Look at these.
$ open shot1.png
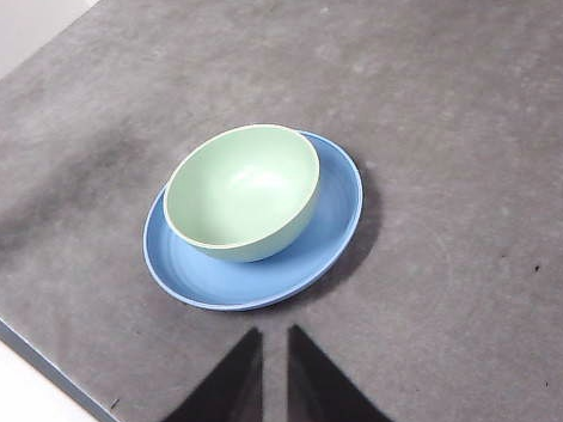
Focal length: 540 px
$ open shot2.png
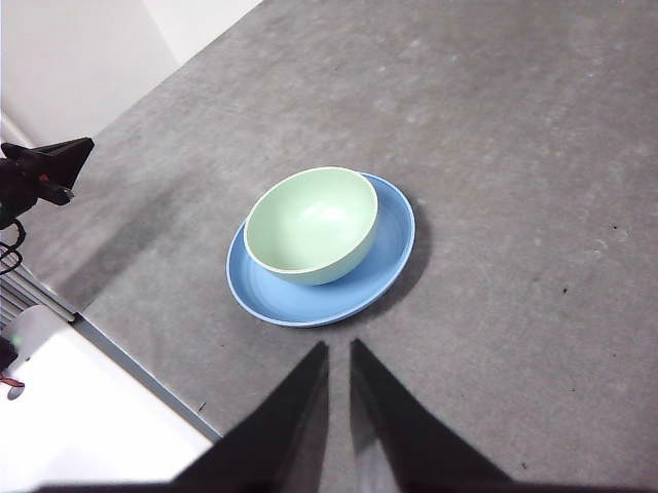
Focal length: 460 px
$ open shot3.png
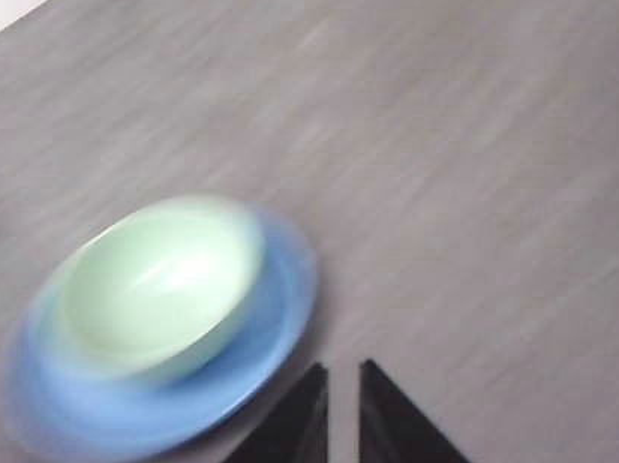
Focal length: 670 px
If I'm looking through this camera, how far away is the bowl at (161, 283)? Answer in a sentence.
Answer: From the lens, the bowl at (161, 283) is about 500 millimetres away.
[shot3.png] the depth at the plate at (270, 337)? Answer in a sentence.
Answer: From the lens, the plate at (270, 337) is about 461 millimetres away.
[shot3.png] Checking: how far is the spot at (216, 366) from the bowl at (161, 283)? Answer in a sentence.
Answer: The estimated distance from the bowl at (161, 283) to the spot at (216, 366) is 82 millimetres.
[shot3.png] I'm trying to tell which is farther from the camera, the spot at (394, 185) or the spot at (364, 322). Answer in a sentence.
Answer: Of the pair the spot at (394, 185) and the spot at (364, 322), the one farther out is the spot at (394, 185).
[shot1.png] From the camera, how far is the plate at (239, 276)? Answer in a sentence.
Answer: The range from the camera to the plate at (239, 276) is 448 millimetres.
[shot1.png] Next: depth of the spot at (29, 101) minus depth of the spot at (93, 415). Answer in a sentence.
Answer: The range offset of the spot at (29, 101) beyond the spot at (93, 415) is 327 millimetres.
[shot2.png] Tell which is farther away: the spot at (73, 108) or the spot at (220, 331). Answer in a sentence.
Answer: Of the spot at (73, 108) and the spot at (220, 331), the one farther from the camera is the spot at (73, 108).
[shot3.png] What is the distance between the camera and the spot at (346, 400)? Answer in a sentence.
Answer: The spot at (346, 400) is at a depth of 424 millimetres.
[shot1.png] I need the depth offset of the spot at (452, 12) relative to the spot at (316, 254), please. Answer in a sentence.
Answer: Compared with the spot at (316, 254), the spot at (452, 12) is farther from the lens by 168 millimetres.
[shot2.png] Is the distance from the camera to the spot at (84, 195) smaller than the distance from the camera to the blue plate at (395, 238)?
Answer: No.
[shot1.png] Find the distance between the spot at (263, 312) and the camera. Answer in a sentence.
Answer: The range from the camera to the spot at (263, 312) is 428 millimetres.
